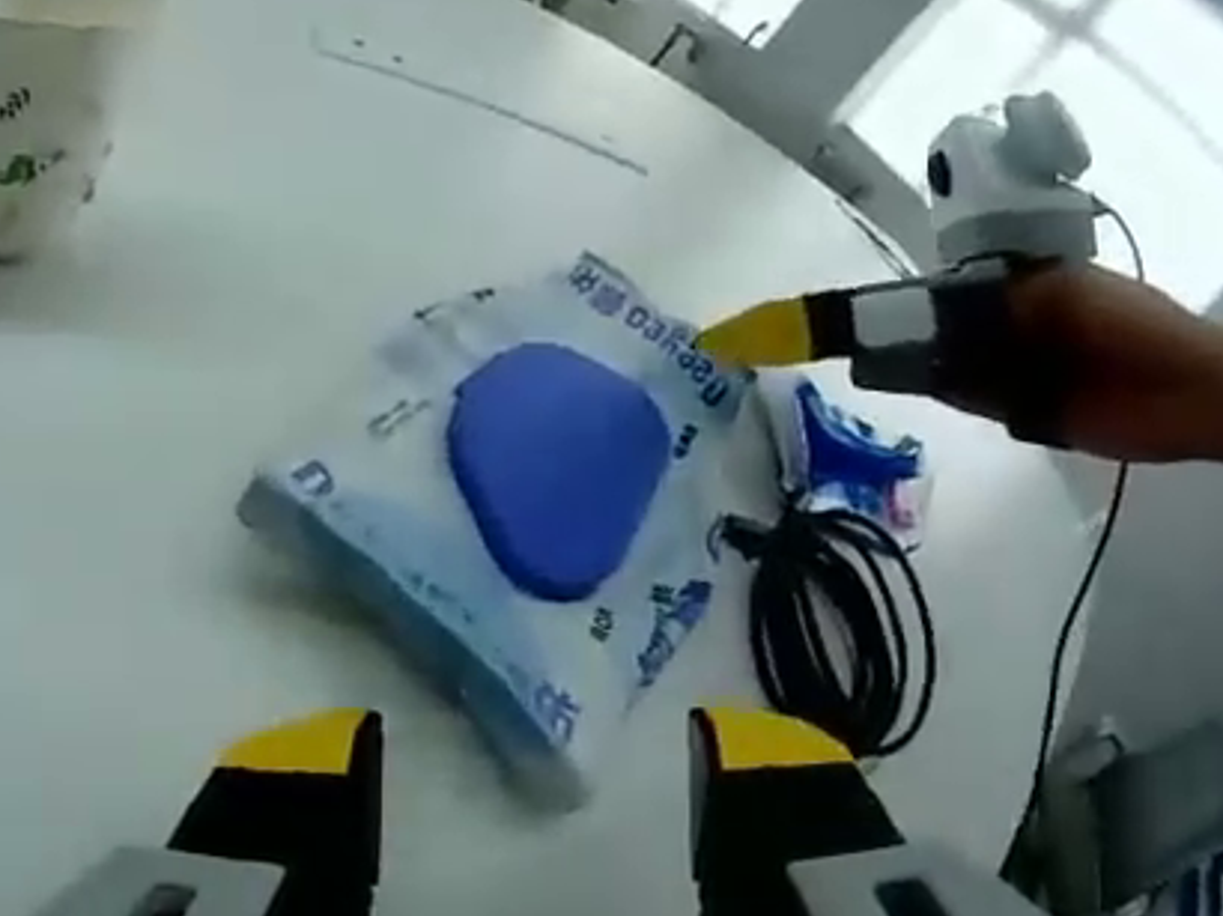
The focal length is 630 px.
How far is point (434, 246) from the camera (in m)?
0.253
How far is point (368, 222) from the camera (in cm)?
24.0
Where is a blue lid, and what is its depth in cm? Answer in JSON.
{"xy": [556, 443], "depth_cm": 19.6}
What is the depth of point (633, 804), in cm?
14.7
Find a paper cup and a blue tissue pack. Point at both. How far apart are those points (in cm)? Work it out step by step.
Paper cup: at (37, 177), depth ≈ 11.9 cm
Blue tissue pack: at (508, 490), depth ≈ 17.2 cm
Difference in the image plane ≈ 15.3 cm
Depth difference = 17.2 - 11.9 = 5.3 cm
Distance = √(difference in the image plane² + depth difference²) = √(15.3² + 5.3²) = 16.2 cm
